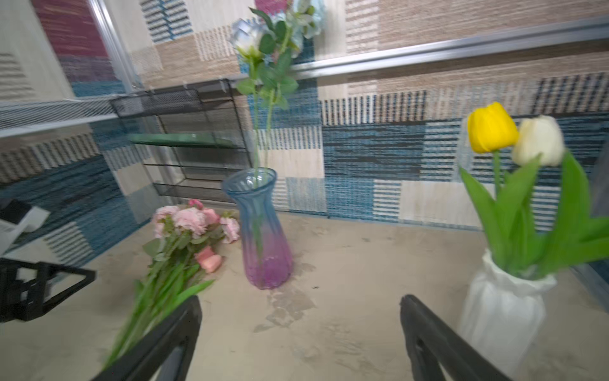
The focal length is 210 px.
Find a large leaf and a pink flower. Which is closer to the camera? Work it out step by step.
Large leaf: at (481, 197), depth ≈ 21.9 cm
Pink flower: at (229, 223), depth ≈ 59.5 cm
Depths: 21.9 < 59.5
Answer: large leaf
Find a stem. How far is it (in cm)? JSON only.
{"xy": [495, 152], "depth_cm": 20.8}
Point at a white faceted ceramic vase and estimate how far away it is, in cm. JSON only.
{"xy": [504, 308], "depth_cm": 20.9}
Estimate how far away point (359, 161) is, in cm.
58.9
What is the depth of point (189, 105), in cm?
51.5
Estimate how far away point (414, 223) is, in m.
0.596
